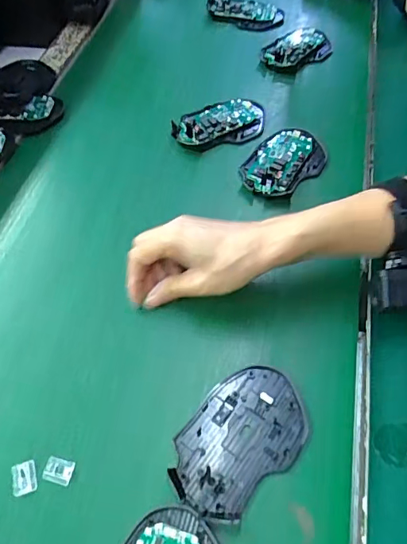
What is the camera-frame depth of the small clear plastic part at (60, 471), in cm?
32.6
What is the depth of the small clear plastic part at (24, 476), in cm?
32.5
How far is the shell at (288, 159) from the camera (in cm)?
52.2
